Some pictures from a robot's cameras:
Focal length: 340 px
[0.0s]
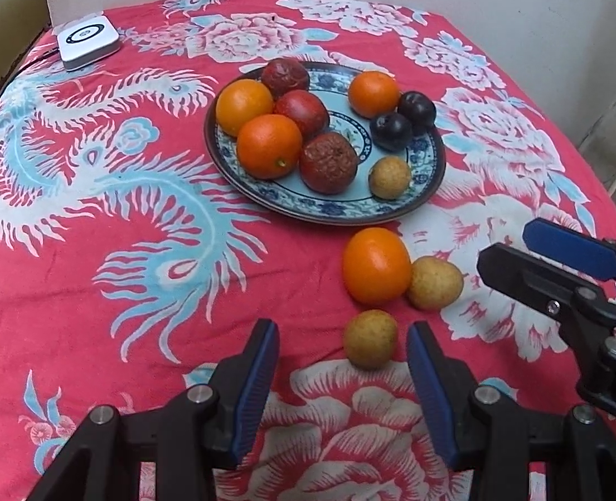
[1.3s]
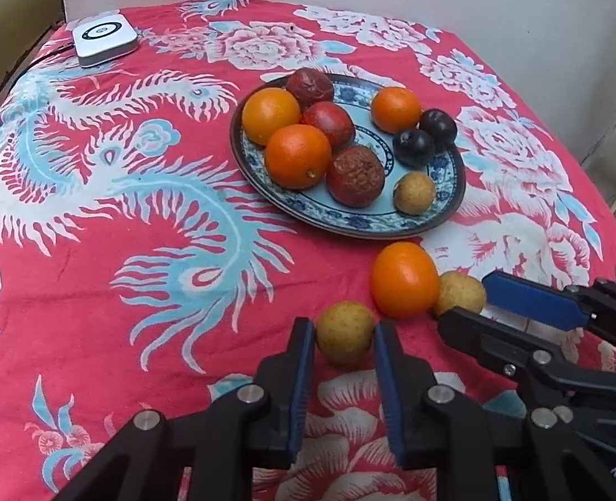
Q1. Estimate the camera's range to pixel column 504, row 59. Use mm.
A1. Around 473 mm.

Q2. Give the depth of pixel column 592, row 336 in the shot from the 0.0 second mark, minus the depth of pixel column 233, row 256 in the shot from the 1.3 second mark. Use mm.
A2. -85 mm.

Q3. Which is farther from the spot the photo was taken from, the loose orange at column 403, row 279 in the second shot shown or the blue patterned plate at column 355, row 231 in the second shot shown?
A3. The blue patterned plate.

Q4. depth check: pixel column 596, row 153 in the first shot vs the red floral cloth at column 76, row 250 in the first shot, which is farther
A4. Pixel column 596, row 153 in the first shot.

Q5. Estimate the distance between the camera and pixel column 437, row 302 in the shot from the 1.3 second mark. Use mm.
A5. Around 145 mm.

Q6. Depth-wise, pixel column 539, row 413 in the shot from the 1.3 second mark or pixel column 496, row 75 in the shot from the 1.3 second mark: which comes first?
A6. Pixel column 539, row 413 in the shot from the 1.3 second mark.

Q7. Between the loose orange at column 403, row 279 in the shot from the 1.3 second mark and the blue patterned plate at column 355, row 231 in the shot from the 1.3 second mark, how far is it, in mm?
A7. Around 37 mm.

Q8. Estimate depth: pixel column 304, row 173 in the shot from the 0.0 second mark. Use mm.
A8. Around 170 mm.

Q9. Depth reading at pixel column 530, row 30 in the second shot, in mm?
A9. Around 418 mm.

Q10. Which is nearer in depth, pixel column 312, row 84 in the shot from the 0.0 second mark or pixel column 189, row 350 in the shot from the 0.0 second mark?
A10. Pixel column 189, row 350 in the shot from the 0.0 second mark.

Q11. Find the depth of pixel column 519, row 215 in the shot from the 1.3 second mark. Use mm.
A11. Around 212 mm.

